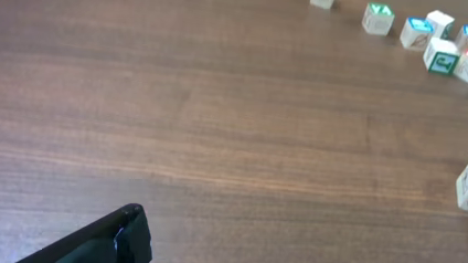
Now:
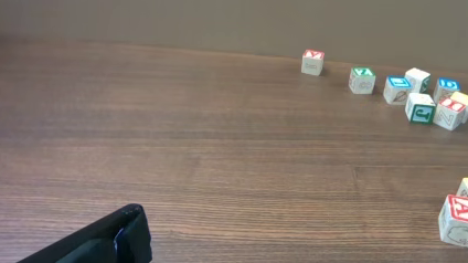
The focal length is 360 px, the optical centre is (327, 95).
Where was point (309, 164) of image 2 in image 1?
[315, 108]
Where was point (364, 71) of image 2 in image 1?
[382, 8]
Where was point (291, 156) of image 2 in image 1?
[295, 97]
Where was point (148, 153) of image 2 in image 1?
[130, 79]
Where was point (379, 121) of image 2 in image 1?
[394, 66]
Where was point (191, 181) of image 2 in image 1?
[179, 117]
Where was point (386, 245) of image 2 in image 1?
[399, 208]
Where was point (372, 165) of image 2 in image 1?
[385, 115]
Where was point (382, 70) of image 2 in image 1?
[399, 10]
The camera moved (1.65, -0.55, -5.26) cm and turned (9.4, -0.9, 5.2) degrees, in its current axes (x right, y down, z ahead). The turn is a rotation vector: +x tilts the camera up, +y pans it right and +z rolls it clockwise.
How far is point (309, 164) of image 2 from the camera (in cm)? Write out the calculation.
Same point in image 1: (315, 108)
Lens distortion: small
Without the rotation = (315, 108) rotated by (-9.4, 0.9, -5.2) degrees = (324, 169)
Disparity in x = 324 - 309 = 15 px
Pixels from centre = 324 - 327 = -3 px
Depth = (focal length * move right - pixels from centre * move ahead) / disparity = (360 * 1.65 - (-3) * (-5.26)) / 15 = (594 - 15.78) / 15 = 578.22 / 15 = 38.5 cm
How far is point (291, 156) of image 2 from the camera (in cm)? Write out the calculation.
Same point in image 1: (295, 97)
Lens distortion: small
Without the rotation = (295, 97) rotated by (-9.4, 0.9, -5.2) degrees = (303, 159)
Disparity in x = 303 - 291 = 12 px
Pixels from centre = 303 - 327 = -24 px
Depth = (focal length * move right - pixels from centre * move ahead) / disparity = (360 * 1.65 - (-24) * (-5.26)) / 12 = (594 - 126.24) / 12 = 467.76 / 12 = 39.0 cm
